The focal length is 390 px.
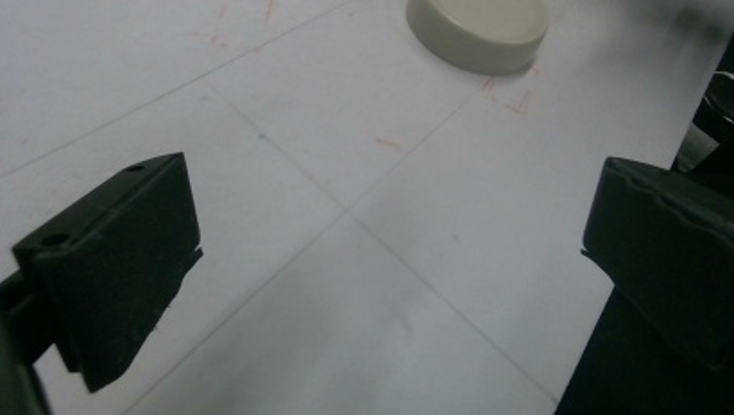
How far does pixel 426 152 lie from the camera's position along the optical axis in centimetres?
18.6

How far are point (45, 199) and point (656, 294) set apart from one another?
180mm

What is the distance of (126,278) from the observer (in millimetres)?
63

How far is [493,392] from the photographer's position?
0.140 meters

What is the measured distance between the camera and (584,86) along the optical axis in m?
0.240

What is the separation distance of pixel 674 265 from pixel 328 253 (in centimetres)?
10.9

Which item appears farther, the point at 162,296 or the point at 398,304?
the point at 398,304

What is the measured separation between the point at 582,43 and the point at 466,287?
208 millimetres

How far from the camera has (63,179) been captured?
5.55 inches

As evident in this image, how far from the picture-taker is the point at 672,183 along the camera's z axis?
0.072 m

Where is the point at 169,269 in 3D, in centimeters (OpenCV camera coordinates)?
(-3.7, 1.1, 7.2)

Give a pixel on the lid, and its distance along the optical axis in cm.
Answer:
[478,24], 21.1 cm

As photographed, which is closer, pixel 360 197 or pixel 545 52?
pixel 360 197

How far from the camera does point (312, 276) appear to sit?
0.477 ft

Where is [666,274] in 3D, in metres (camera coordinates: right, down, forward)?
(0.053, 0.012, 0.068)

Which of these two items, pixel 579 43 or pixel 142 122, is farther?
pixel 579 43

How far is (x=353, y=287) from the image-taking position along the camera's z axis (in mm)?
147

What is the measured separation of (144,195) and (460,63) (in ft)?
0.633
